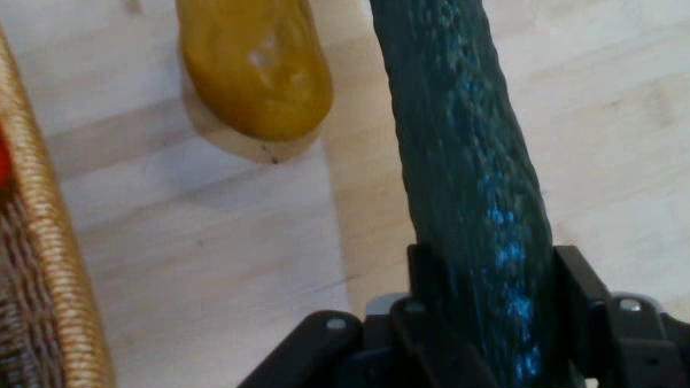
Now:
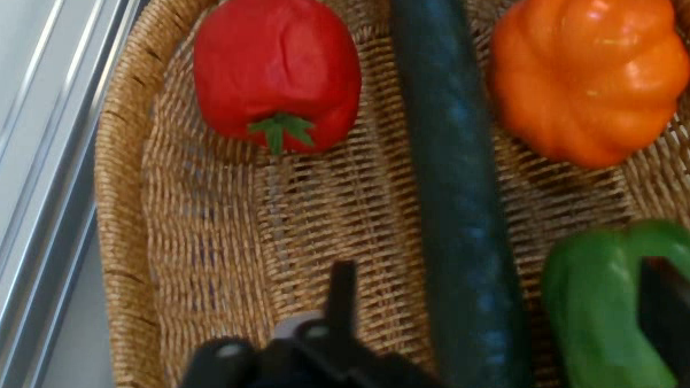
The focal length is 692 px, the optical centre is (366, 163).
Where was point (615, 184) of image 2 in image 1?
out of view
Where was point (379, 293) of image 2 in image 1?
out of view
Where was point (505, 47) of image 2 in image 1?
out of view
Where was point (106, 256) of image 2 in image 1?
out of view
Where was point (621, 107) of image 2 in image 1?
out of view
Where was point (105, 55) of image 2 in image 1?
out of view
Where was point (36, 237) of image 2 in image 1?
out of view
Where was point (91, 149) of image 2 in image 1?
out of view
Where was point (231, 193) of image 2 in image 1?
out of view
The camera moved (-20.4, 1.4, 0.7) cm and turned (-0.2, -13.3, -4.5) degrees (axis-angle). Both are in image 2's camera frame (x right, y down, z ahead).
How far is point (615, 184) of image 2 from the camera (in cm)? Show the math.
In image 1: out of view, so can't triangulate
Depth ≈ 31.9 cm
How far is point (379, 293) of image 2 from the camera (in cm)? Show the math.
In image 1: out of view, so can't triangulate
Depth ≈ 32.0 cm
